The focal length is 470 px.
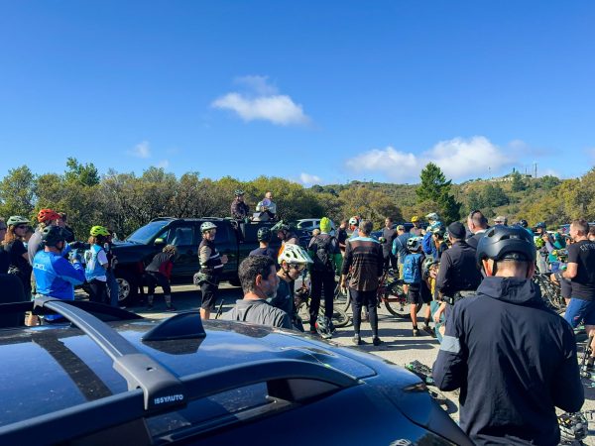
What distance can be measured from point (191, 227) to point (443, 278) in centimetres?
733

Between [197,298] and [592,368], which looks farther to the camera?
[197,298]

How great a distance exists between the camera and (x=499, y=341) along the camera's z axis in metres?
2.23

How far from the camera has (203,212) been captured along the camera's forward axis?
27.7 meters

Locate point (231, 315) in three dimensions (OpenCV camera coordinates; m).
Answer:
(-0.52, 0.73, 3.64)

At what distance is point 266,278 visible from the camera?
3613mm

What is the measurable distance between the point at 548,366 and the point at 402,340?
5519mm

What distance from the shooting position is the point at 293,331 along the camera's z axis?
8.50 ft

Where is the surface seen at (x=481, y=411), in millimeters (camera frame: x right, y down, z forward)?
(914, 938, 2312)

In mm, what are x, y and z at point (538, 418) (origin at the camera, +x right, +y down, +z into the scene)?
(1166, 946, 2248)

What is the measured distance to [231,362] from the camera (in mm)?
1708

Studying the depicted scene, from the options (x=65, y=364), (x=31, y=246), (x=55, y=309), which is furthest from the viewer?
(x=31, y=246)

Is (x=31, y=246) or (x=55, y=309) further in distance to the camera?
(x=31, y=246)

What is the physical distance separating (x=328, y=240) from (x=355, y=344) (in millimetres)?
1785

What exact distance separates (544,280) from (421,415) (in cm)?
903

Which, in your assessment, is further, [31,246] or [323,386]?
[31,246]

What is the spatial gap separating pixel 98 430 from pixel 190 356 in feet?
2.07

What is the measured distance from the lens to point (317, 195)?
4422cm

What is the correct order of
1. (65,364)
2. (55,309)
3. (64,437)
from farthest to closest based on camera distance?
(55,309), (65,364), (64,437)

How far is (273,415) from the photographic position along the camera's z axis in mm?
1547

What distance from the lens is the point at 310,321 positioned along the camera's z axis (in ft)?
25.1

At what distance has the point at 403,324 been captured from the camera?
8.65 metres

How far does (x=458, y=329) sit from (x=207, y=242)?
5554 mm
